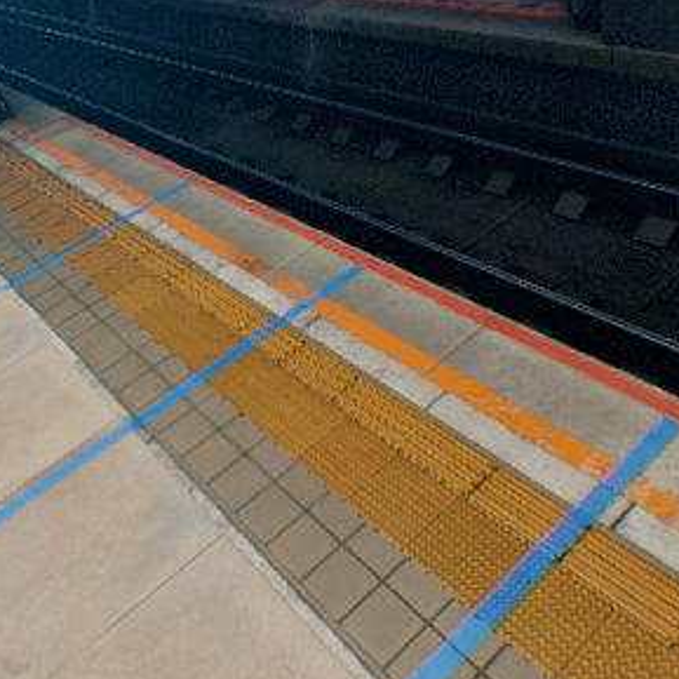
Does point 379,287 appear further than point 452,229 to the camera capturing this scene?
No

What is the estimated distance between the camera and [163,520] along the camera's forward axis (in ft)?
16.2

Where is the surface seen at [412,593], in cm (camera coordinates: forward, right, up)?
(426, 37, -133)

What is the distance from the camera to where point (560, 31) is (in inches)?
376

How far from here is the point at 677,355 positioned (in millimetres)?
6389

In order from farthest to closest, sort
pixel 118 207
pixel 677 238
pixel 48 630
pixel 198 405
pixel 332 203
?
pixel 332 203, pixel 118 207, pixel 677 238, pixel 198 405, pixel 48 630

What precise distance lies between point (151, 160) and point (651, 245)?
19.5ft

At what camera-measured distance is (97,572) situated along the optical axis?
475cm

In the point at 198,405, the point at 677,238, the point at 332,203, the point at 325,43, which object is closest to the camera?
the point at 198,405

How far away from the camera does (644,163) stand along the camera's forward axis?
904cm

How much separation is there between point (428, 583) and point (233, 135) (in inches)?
382

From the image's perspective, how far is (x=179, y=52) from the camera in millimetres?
16565

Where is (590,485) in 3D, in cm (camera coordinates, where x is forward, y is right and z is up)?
(452, 142, -80)

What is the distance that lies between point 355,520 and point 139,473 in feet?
5.29

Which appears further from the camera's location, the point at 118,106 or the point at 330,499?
the point at 118,106

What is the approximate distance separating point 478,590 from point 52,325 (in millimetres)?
4642

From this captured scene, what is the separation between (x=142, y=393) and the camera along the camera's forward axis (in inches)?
234

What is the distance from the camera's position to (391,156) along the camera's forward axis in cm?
1048

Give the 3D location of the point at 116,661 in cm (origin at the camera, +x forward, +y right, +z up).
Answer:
(428, -124, -174)

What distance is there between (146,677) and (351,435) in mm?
1880

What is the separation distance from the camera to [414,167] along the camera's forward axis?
1020 cm

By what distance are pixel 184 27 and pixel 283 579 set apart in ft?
48.8
